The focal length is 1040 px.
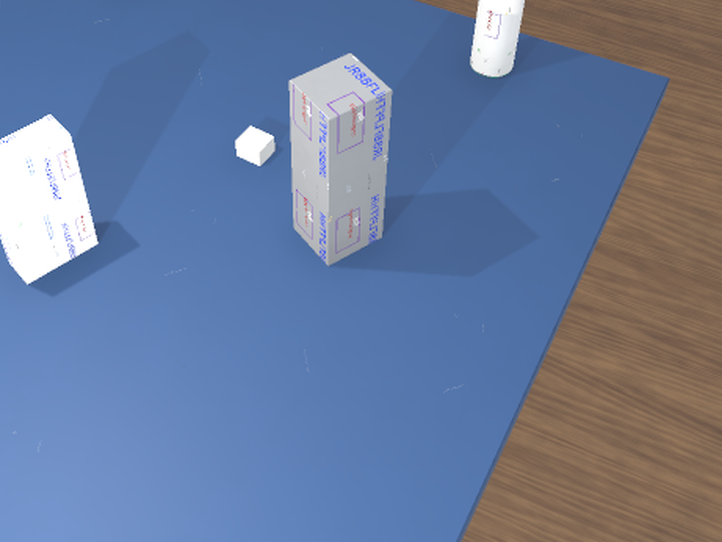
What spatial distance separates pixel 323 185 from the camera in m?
1.014

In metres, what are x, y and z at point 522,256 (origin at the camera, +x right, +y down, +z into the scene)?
(0.172, -0.016, 1.118)

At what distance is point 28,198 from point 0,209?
30mm

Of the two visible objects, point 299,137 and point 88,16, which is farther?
point 88,16

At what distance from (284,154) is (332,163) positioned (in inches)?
9.09

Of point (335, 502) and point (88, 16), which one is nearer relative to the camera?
point (335, 502)

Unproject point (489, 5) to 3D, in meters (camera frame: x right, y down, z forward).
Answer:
(0.150, -0.309, 1.216)

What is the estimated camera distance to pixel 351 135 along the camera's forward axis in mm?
973

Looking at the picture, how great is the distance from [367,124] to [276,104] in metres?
0.308

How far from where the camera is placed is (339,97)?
3.135 feet

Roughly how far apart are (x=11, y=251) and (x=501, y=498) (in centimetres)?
102.0

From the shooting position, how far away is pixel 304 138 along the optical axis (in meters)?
1.001

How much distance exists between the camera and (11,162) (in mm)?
958

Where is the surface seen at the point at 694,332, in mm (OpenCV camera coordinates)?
(631, 117, 2003)

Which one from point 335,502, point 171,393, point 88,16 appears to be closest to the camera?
point 335,502

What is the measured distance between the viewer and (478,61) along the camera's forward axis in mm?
1284

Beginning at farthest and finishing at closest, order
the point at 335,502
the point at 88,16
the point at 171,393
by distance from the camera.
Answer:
the point at 88,16, the point at 171,393, the point at 335,502

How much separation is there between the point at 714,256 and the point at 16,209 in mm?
1539

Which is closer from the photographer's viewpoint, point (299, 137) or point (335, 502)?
point (335, 502)

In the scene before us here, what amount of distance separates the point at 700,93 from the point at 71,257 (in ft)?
5.823

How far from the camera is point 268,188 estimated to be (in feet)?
3.835

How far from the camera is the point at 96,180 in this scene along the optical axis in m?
1.169

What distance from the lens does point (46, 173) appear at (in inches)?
39.11
